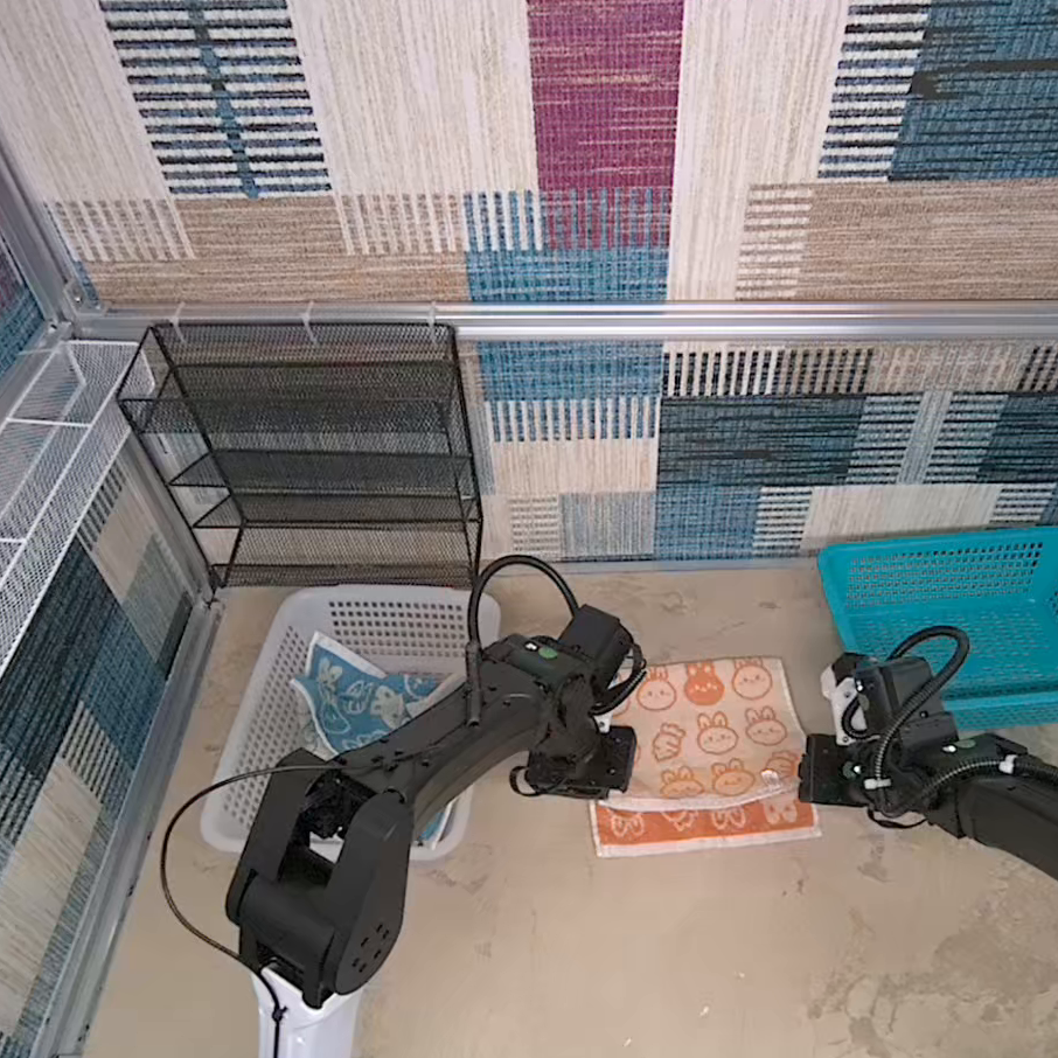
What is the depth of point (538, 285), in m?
0.95
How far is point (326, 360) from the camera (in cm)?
101.1
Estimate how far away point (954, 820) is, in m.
0.66
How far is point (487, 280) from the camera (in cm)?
94.5
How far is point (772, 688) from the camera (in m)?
1.08
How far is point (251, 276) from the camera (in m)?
0.93
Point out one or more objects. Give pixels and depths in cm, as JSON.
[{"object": "black wire shelf rack", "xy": [304, 453], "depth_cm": 112.3}, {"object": "white wire mesh tray", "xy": [65, 420], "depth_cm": 90.4}]
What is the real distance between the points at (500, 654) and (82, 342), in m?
0.63
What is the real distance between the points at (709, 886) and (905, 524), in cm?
60.5
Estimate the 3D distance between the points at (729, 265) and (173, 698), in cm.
86.7
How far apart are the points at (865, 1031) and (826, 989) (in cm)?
5.0
